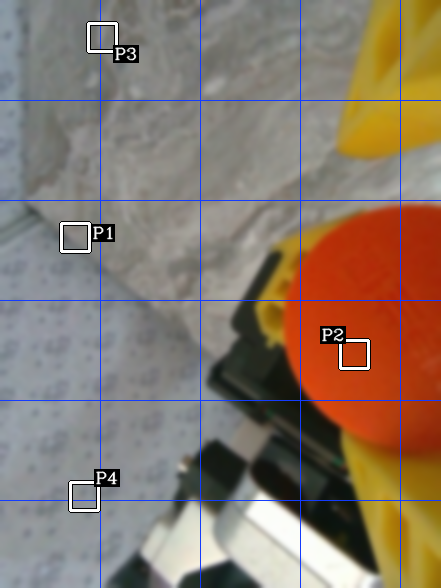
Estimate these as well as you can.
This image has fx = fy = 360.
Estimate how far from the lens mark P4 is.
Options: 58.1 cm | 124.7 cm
58.1 cm
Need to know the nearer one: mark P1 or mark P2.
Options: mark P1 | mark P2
mark P2
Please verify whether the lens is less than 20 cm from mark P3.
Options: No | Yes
No
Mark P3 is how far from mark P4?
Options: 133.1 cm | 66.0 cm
66.0 cm
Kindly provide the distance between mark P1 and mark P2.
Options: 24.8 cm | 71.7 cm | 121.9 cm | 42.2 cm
71.7 cm
